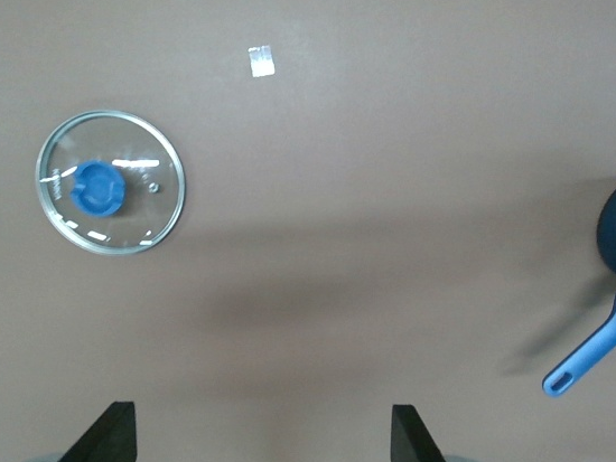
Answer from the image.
the point at x=314, y=449 distance to camera - 62.7 centimetres.
further back: the point at x=14, y=411 or the small pale tag at x=260, y=60 - The point at x=14, y=411.
depth to the lid at x=111, y=197 - 48.2 centimetres.
range to the point at x=494, y=205 - 56.1 centimetres.
the small pale tag at x=260, y=60 / the lid at x=111, y=197 distance - 22.9 centimetres.
distance from camera to the point at x=36, y=264 - 53.4 centimetres.
d(the point at x=314, y=449, the point at x=36, y=264) - 46.1 centimetres.
depth of the point at x=178, y=105 - 50.4 centimetres.
